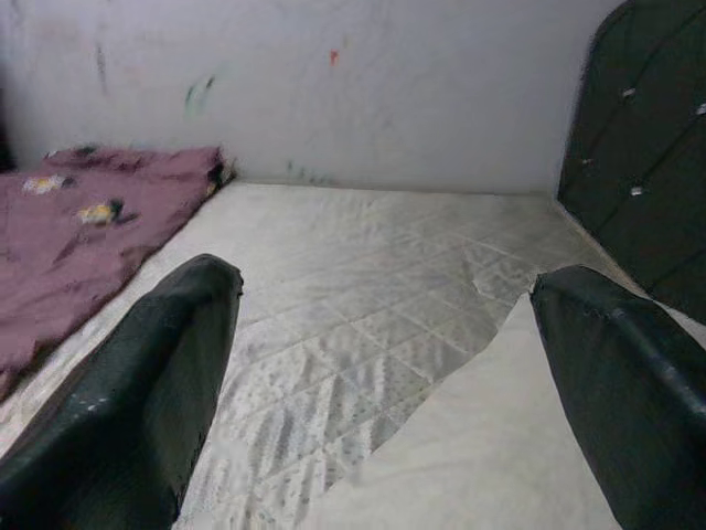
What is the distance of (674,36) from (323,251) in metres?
0.810

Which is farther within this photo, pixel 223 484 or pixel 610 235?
pixel 610 235

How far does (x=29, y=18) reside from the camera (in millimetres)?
1348

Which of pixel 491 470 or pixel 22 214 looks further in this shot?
pixel 22 214

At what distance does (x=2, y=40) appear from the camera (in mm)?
1383

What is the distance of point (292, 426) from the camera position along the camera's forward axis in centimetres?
58.8

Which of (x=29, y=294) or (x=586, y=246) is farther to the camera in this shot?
(x=586, y=246)

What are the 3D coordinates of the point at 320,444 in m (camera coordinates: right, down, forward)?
(-0.043, 0.230, 0.564)

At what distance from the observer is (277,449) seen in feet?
1.824

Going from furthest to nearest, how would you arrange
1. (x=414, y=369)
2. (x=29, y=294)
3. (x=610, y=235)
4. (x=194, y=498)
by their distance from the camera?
(x=610, y=235) > (x=29, y=294) > (x=414, y=369) > (x=194, y=498)

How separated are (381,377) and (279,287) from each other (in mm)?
318

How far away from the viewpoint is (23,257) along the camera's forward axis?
3.104 feet

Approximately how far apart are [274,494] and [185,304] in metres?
0.504

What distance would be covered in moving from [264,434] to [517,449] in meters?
0.328

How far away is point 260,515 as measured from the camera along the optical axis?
1.579 feet

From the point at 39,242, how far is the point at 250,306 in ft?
1.859

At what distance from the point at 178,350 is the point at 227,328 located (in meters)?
0.027

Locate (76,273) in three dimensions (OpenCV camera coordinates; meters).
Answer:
(-0.553, 0.021, 0.884)

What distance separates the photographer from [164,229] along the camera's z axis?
1.097 metres

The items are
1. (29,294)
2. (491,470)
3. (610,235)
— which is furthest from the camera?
(610,235)

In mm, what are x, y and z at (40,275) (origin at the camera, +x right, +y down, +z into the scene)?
(-626, 25, 884)

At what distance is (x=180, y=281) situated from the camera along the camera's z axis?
82 millimetres

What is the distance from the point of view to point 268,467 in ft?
1.750
